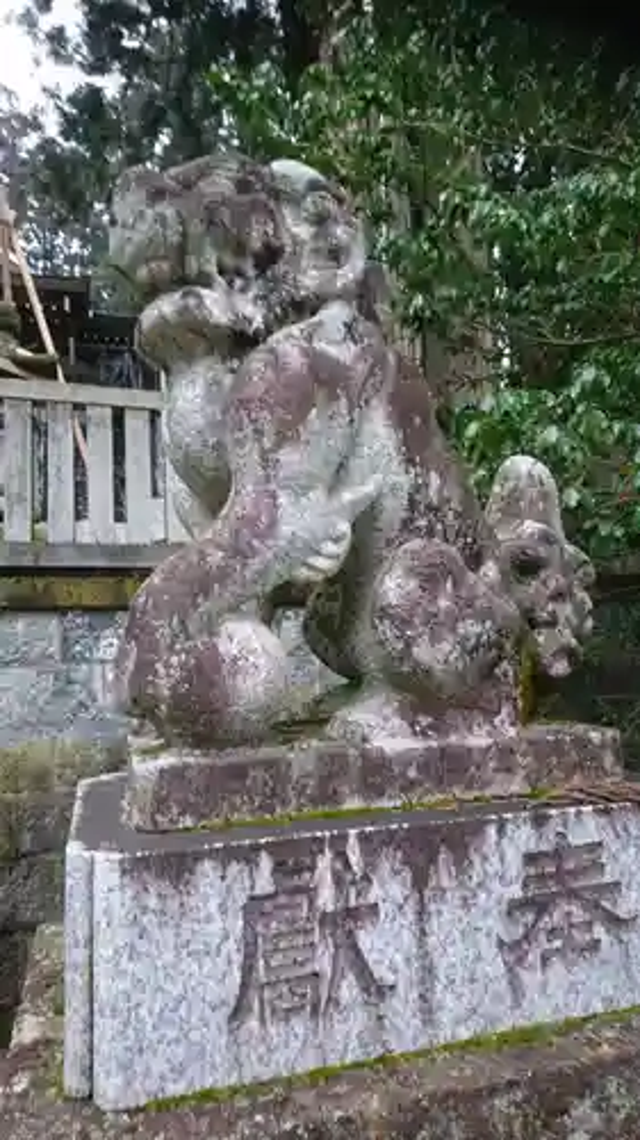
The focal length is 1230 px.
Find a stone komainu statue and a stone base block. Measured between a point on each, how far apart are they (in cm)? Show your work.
Stone komainu statue: at (317, 484), depth ≈ 181.3 cm
Stone base block: at (358, 776), depth ≈ 177.8 cm
Offset in the image plane ≈ 42.9 cm
Depth offset = 181.3 − 177.8 = 3.5 cm
Total distance = √(offset in the image plane² + depth offset²) = √(42.9² + 3.5²) = 43.0 cm
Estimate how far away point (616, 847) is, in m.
1.862
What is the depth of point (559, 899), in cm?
179.4
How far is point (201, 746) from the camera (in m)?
1.689
